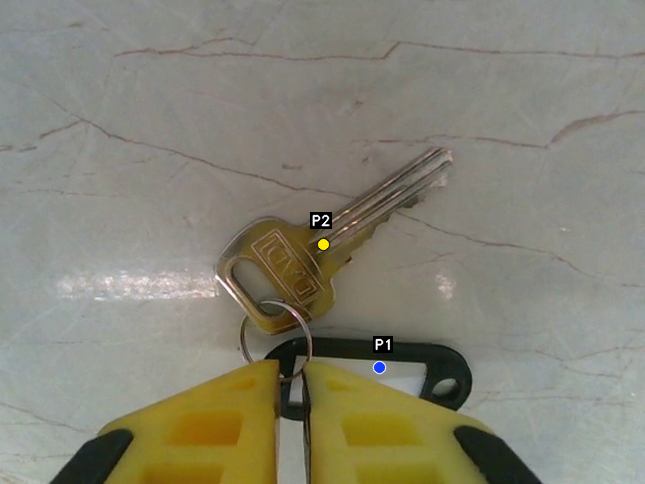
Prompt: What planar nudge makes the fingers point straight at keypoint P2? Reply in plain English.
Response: The lateral and vertical move bringing the gripper in line with keypoint P2 is 6 millimeters to the right and 28 millimeters up.

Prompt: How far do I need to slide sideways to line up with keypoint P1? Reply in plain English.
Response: Lining my fingers up with keypoint P1 takes a sideways move of 20 millimeters to the right.

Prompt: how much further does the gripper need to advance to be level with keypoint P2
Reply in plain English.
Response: The forward offset of keypoint P2 from the gripper's fingertips along the tool axis is 11 millimeters.

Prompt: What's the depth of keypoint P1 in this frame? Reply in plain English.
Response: Judging by eye, keypoint P1 is 101 millimeters from the camera.

